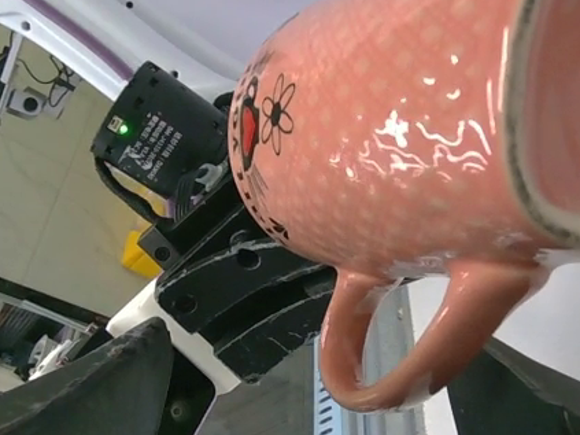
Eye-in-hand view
the point at (87, 247) depth (from camera)	267.1 cm.
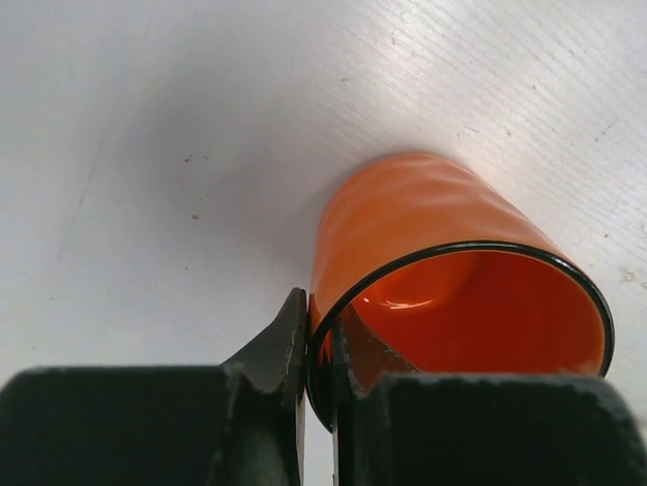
the point at (274, 381) depth (from camera)	6.9 cm.
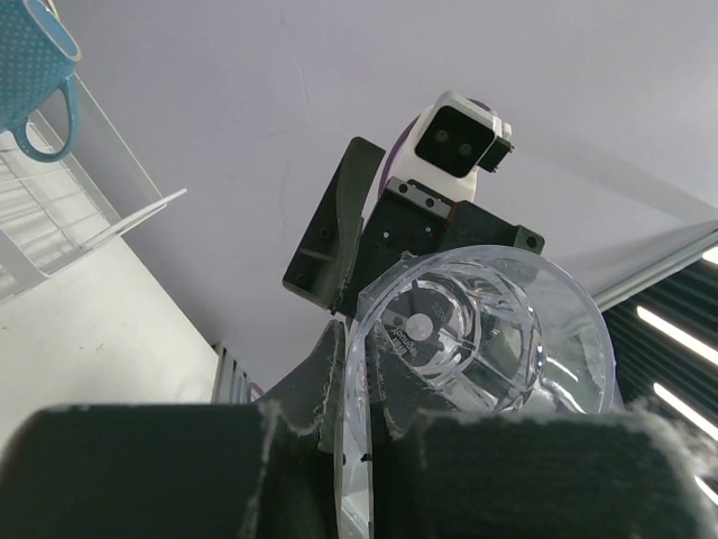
the point at (460, 39) depth (from camera)	59.1 cm.
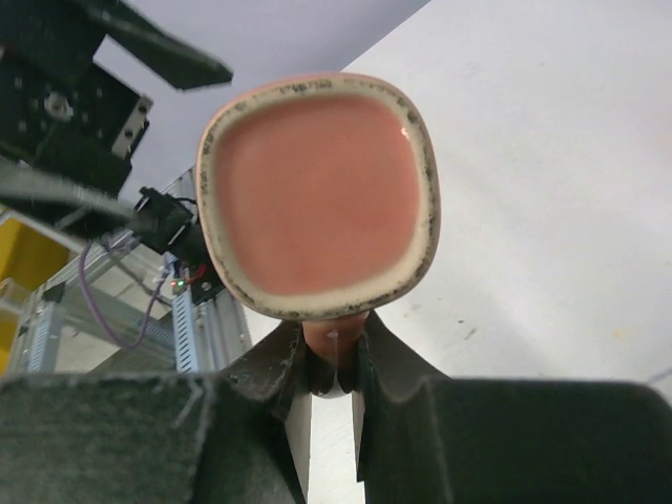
the point at (478, 109) depth (from camera)	55.3 cm.
